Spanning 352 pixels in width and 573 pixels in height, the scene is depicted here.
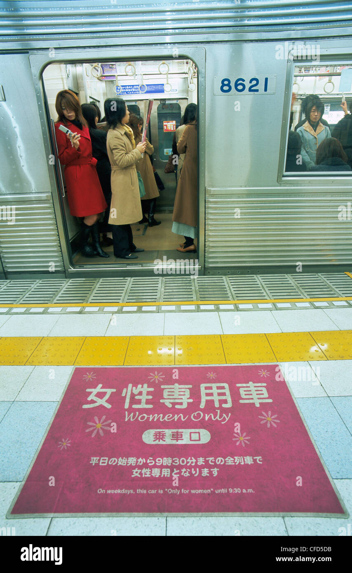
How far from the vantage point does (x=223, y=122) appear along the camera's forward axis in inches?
157

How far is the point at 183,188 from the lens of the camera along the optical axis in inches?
186

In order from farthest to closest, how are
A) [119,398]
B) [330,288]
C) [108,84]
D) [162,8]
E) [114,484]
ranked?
1. [108,84]
2. [330,288]
3. [162,8]
4. [119,398]
5. [114,484]

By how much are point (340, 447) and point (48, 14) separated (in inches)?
183

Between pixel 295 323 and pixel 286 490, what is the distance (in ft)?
6.09

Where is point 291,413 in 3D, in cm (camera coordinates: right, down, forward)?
(80, 88, 249)

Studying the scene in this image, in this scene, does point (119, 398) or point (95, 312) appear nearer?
point (119, 398)

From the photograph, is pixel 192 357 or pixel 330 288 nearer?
pixel 192 357

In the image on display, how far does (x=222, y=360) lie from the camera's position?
304cm

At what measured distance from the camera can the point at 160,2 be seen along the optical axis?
3.58 metres

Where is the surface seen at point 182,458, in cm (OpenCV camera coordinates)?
(4, 104, 218)

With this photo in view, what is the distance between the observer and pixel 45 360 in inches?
123

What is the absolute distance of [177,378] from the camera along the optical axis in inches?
112

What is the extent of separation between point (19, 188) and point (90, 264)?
4.13ft

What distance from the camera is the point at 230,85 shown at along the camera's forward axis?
12.7ft

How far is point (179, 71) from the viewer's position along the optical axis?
22.4ft

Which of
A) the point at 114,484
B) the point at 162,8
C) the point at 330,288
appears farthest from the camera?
the point at 330,288

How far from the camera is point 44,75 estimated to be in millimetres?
4711

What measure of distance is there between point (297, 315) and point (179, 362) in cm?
145

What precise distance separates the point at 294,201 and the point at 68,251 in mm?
2885

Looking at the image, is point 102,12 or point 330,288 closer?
point 102,12

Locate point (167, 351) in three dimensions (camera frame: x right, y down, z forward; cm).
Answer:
(-8, 57, 318)

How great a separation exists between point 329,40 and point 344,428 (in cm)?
377
